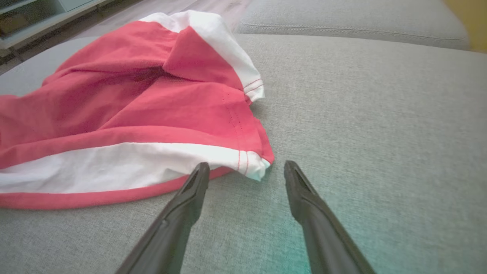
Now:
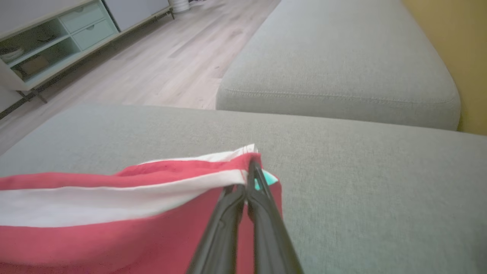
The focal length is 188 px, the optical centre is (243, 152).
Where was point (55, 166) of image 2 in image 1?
hidden
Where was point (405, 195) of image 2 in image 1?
[452, 73]
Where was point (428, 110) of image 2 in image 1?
[444, 45]
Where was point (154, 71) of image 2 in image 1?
hidden
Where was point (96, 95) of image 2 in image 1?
hidden
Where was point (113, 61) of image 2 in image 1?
[101, 26]
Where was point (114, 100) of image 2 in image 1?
hidden
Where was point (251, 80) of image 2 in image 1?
[274, 14]
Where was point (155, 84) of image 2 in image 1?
hidden
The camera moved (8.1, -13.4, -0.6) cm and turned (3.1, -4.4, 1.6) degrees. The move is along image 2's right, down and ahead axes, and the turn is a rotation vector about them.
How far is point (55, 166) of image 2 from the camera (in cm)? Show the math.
Match in image 1: hidden, so can't triangulate
Depth ≈ 32.0 cm
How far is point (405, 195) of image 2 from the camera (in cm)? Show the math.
Match in image 1: (452, 73)
Lens distortion: too large to triangulate
Depth ≈ 19.4 cm
